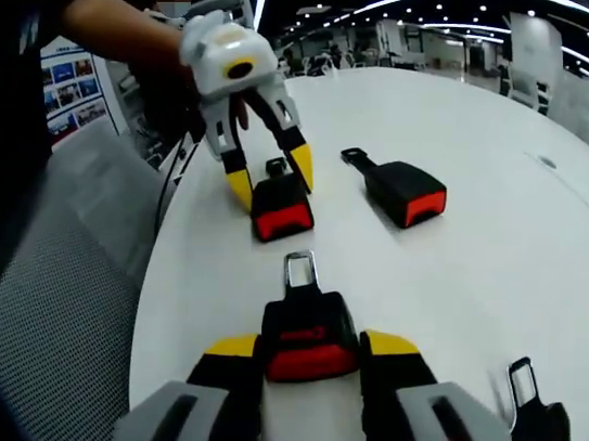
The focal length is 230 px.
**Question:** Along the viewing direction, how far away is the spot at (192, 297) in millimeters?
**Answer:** 167mm.

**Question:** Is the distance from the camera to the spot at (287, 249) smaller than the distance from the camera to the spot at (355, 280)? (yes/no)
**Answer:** No.

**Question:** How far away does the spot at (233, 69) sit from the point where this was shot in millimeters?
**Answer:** 142mm.

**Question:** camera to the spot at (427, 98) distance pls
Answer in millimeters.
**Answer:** 490mm.

